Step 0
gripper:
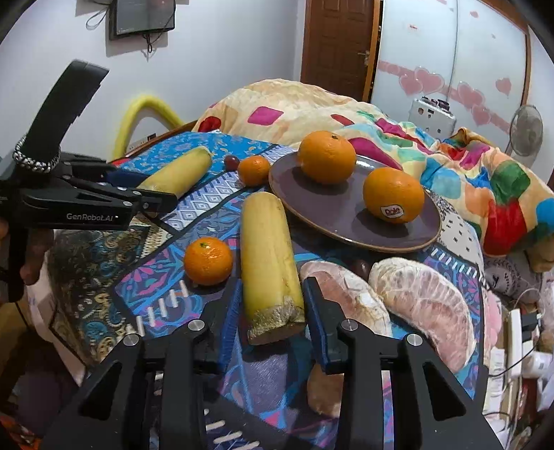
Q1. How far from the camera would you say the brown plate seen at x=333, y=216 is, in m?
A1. 0.200 m.

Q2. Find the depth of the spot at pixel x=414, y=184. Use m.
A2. 0.168 m.

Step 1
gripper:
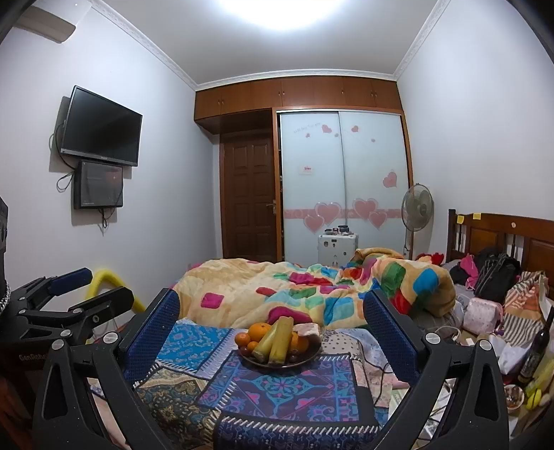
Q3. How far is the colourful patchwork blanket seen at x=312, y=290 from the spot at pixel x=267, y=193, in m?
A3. 2.198 m.

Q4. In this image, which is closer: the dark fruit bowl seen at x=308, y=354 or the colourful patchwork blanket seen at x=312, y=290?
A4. The dark fruit bowl.

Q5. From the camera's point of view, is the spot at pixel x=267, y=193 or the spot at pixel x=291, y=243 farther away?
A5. The spot at pixel x=267, y=193.

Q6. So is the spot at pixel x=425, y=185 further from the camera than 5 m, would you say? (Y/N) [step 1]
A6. N.

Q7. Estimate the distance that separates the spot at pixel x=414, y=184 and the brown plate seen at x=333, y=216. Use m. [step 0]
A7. 0.083 m.

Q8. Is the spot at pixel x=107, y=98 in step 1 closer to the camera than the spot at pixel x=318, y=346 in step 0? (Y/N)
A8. N.

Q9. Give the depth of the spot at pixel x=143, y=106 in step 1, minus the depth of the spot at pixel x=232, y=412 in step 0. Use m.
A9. 1.371 m.

